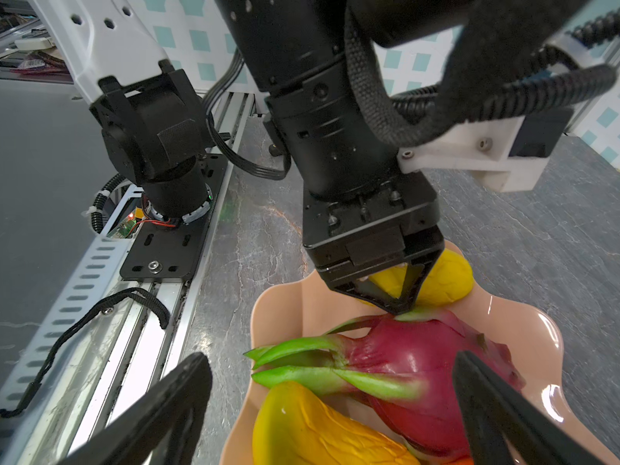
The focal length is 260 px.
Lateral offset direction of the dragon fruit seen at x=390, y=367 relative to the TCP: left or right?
Hmm, right.
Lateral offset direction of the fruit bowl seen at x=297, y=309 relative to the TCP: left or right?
Hmm, left.
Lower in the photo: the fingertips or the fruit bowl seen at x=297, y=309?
In the photo, the fingertips appear lower than the fruit bowl seen at x=297, y=309.
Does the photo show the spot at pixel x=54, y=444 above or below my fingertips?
The spot at pixel x=54, y=444 appears below the fingertips in the photo.
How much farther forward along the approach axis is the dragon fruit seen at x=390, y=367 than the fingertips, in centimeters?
Roughly 4.7 centimeters.
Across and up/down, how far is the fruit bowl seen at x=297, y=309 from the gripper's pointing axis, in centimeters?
Go 2.7 centimeters left and 7.5 centimeters down.
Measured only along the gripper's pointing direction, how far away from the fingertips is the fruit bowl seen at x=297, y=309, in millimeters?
106 millimeters ahead.
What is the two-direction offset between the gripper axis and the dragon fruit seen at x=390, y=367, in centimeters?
It's 3.9 centimeters right and 6.5 centimeters down.
